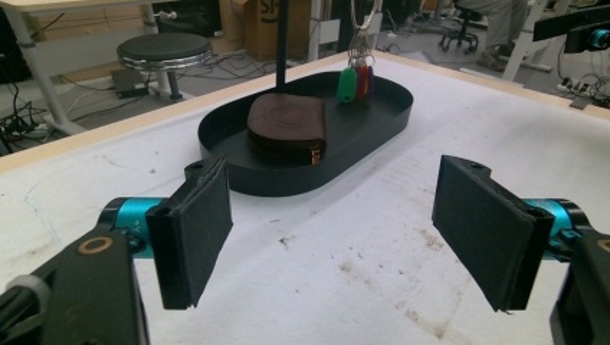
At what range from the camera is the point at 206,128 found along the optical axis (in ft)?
1.088

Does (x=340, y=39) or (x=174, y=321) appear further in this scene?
(x=340, y=39)

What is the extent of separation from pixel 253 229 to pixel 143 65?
0.971 meters

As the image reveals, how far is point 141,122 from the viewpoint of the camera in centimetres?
38.6

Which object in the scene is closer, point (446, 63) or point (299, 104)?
point (299, 104)

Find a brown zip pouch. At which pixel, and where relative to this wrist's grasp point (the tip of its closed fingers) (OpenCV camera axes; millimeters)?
[287,130], offset (-28, -51, 211)

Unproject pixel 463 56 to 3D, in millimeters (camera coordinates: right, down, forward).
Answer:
(1531, -1118, 2995)

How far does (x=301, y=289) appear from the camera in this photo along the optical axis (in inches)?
8.14

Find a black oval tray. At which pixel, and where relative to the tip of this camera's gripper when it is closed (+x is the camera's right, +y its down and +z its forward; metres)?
[288,189], offset (-0.024, 0.007, 0.164)

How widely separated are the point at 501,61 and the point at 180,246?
130.10 inches

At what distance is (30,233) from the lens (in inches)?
9.27

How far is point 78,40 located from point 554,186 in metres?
1.870

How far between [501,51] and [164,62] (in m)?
2.979

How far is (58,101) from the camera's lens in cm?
145.8

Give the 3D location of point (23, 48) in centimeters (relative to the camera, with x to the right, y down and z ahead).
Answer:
(-117.2, -51.9, 129.3)

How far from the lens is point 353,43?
1.321 ft

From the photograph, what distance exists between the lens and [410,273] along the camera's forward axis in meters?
0.221

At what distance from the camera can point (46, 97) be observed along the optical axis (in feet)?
4.668

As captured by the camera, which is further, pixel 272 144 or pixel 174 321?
pixel 272 144
